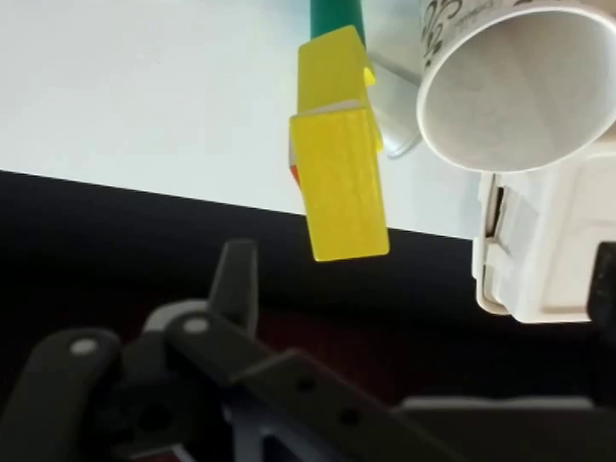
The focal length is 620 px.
<question>If someone accidentally deleted half the image and the paper cup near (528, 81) vanished, which half went, left or right?</question>
<answer>right</answer>
<question>Along the image's horizontal, which way should someone push the paper cup to move it toward the yellow block near (331, 135), right or left?</question>
<answer>left</answer>
<question>Would it be wrong to call the yellow block near (331, 135) the smaller one compared with the paper cup?</question>
<answer>no</answer>
<question>If each were laid down on its own shelf, which would need the shorter shelf, the yellow block near (331, 135) or the paper cup?</question>
<answer>the yellow block</answer>
